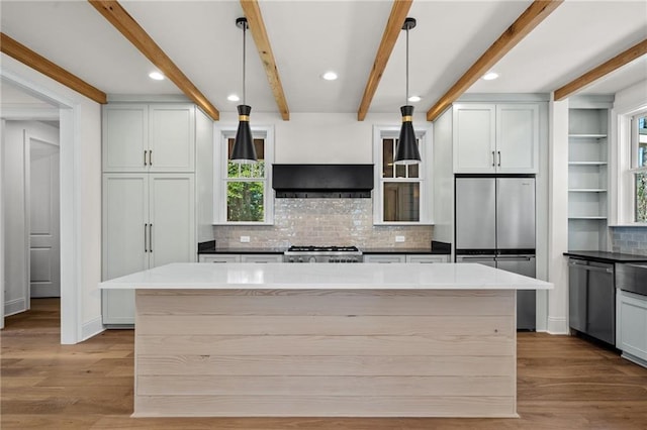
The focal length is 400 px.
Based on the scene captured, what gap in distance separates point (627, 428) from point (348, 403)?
64.9 inches

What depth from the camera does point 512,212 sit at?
14.3 ft

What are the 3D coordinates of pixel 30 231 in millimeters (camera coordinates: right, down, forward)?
(-4501, 257, 6137)

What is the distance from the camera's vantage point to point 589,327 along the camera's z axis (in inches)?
155

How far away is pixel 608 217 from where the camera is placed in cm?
440

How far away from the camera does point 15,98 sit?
171 inches

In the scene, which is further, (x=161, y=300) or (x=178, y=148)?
(x=178, y=148)

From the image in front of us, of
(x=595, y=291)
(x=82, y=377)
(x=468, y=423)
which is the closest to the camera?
(x=468, y=423)

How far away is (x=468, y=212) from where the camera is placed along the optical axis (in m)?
4.37

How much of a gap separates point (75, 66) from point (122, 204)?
1.46 metres

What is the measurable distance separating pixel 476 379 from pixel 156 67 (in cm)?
350

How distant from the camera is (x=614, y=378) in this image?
10.1 feet

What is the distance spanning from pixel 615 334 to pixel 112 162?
5.28 meters

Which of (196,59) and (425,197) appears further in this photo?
(425,197)

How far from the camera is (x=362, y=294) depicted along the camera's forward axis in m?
2.47

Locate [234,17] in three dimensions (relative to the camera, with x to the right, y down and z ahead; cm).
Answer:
(-61, -134, 271)

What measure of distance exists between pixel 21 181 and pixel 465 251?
5881 millimetres

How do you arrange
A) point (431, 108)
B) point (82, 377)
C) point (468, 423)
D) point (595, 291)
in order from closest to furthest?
point (468, 423), point (82, 377), point (595, 291), point (431, 108)

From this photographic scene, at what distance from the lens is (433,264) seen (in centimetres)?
300

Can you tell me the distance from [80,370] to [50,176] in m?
4.22

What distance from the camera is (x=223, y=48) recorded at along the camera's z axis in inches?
126

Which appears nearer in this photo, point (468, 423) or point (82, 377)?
point (468, 423)

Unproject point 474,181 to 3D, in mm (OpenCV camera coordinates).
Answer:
(1660, -372, 4383)
